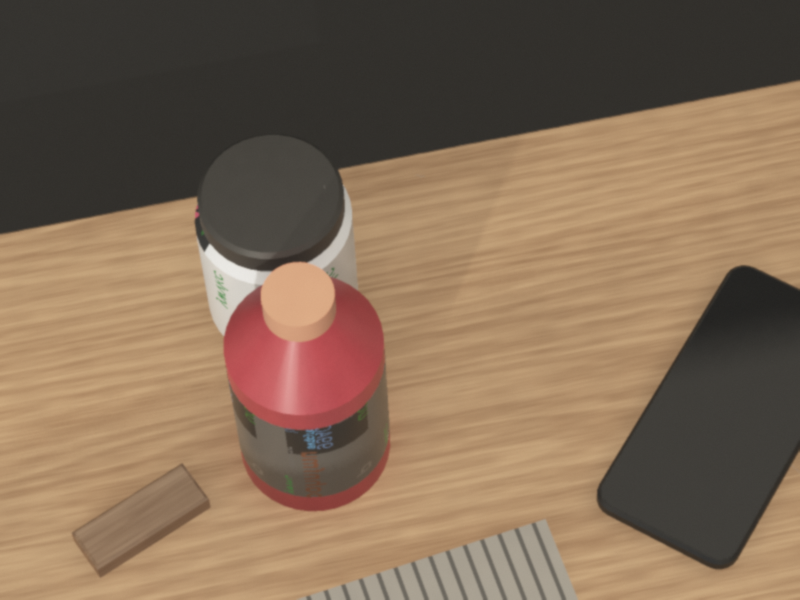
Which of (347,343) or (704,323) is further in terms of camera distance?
(704,323)

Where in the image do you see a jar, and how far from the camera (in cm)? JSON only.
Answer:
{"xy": [270, 218], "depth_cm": 112.5}

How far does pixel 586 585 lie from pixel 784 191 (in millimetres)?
224

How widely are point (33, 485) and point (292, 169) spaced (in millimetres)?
186

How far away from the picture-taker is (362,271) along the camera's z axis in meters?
1.221

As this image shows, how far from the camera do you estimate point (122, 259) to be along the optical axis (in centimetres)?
122.7

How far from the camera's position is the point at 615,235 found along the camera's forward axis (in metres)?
1.227

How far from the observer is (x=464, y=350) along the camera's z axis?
1199 mm

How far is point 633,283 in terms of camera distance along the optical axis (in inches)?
47.80

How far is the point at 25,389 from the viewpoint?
1195 mm

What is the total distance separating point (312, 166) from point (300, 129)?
27.4cm

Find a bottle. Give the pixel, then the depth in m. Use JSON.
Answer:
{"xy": [308, 388], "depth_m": 1.073}

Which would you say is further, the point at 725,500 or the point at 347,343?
the point at 725,500

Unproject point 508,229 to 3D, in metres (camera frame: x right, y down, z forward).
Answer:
(0.051, -0.033, 1.230)

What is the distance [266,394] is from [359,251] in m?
0.164

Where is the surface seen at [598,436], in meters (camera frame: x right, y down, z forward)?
(0.089, 0.061, 1.176)

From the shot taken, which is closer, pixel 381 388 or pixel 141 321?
pixel 381 388

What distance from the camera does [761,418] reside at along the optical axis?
1169mm

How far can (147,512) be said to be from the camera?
1150mm
